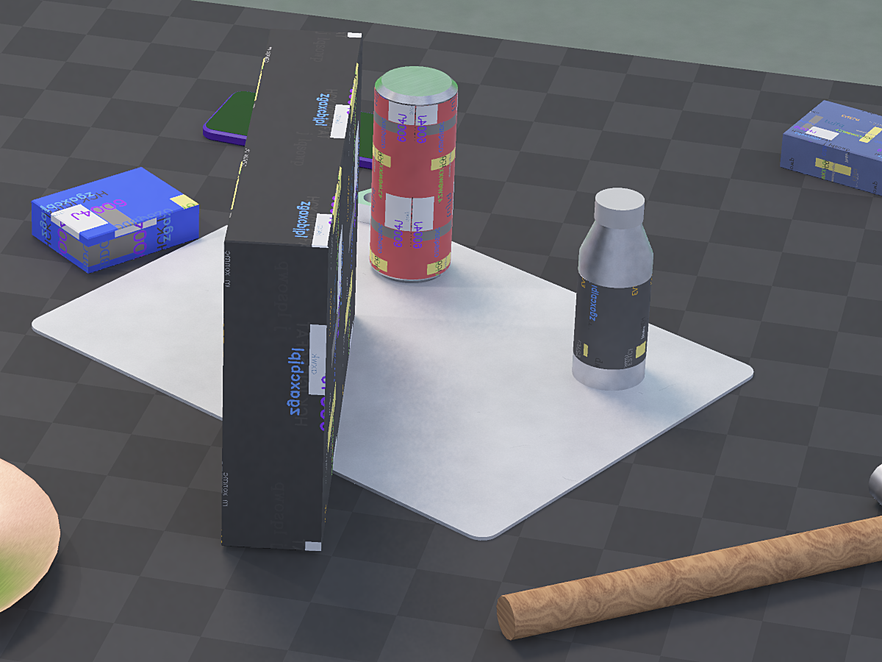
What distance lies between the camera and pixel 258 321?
2000mm

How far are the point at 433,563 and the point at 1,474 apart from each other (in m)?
0.257

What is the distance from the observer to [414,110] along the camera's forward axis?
229.4 centimetres

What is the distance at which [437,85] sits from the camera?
7.574 ft

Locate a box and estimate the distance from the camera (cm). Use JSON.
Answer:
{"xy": [115, 220], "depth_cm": 236.8}

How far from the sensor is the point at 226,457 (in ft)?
6.704

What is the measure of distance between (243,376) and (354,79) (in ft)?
0.776

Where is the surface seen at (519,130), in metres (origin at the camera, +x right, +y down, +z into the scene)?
(0.055, -0.142, 2.569)

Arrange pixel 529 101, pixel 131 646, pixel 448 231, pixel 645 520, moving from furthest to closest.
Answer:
1. pixel 529 101
2. pixel 448 231
3. pixel 645 520
4. pixel 131 646

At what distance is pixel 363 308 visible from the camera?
232.6 cm

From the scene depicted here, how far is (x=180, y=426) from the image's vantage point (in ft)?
7.192

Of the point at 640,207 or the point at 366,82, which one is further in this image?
the point at 366,82

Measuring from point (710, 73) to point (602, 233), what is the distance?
0.487 metres

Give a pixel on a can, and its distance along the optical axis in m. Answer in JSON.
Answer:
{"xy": [413, 173], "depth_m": 2.315}

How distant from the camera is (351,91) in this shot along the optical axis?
214.9cm

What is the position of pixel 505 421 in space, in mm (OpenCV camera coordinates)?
(39, 55, 2207)

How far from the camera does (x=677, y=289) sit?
2370mm

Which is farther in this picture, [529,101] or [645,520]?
[529,101]

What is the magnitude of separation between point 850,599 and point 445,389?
1.039ft
